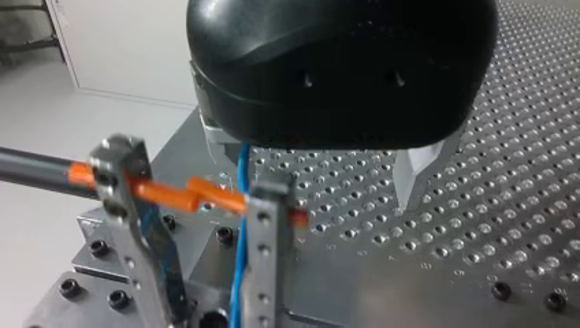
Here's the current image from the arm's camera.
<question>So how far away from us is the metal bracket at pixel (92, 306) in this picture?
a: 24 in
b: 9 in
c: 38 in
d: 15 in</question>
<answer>b</answer>
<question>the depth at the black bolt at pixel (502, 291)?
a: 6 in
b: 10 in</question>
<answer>b</answer>
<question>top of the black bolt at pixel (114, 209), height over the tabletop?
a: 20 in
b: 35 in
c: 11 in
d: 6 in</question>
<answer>d</answer>
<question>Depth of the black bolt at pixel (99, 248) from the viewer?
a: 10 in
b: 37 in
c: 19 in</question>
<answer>a</answer>
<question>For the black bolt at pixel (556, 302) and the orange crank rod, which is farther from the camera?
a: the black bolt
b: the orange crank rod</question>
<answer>a</answer>
